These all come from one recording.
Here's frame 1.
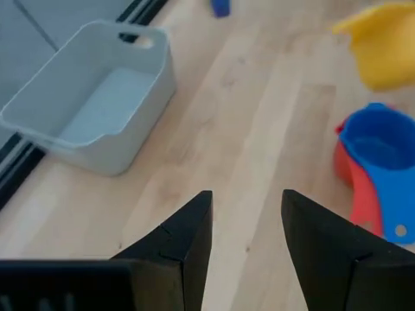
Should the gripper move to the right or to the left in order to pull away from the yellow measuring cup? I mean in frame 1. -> left
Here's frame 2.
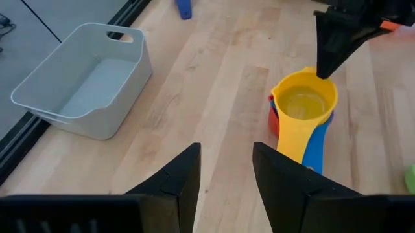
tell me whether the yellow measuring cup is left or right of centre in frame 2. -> right
